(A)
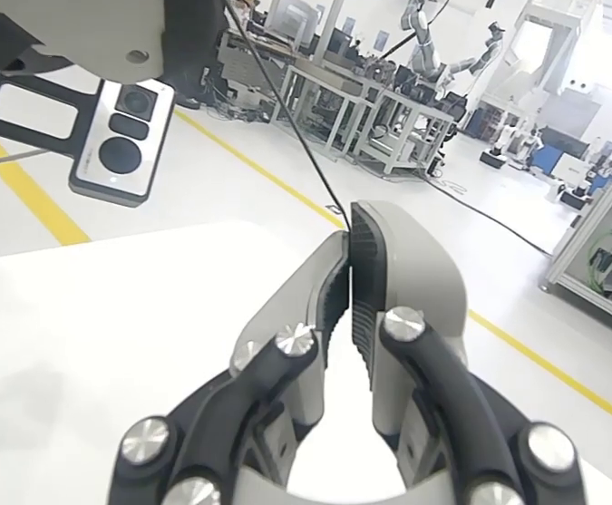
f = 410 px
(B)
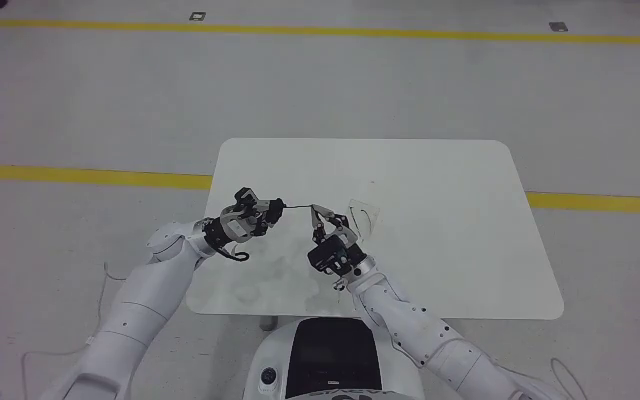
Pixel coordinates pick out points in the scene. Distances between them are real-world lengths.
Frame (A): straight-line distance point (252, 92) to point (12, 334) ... 4.09 m
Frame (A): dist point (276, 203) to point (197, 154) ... 0.70 m
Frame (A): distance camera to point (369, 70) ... 4.10 m
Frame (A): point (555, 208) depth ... 5.20 m
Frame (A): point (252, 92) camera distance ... 4.08 m
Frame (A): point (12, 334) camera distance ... 0.37 m
